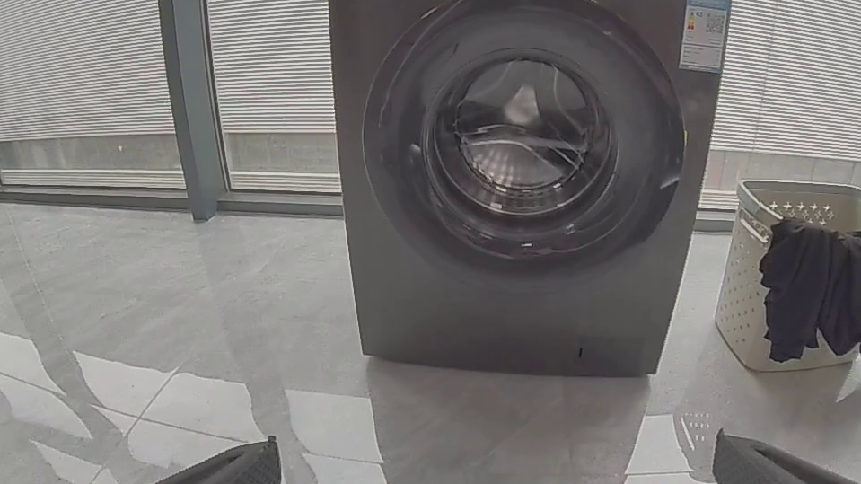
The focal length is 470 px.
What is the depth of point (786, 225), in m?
0.744
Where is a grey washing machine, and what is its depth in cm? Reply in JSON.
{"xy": [526, 48], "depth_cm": 63.3}
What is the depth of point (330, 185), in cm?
158.7
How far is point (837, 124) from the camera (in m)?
1.411
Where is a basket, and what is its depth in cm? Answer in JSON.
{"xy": [784, 200], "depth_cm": 96.4}
